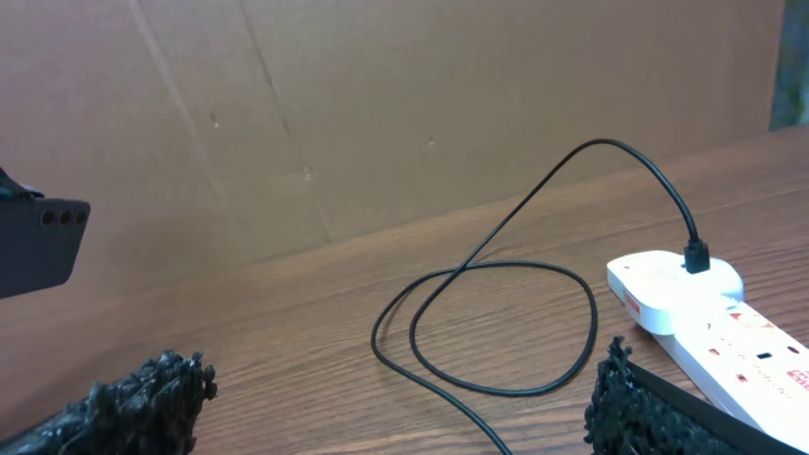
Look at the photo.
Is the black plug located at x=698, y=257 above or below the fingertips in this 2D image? Above.
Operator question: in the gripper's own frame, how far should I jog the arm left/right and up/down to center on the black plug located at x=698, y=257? Right: 22.7 cm, then down: 8.1 cm.
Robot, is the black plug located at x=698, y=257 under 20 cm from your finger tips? No.
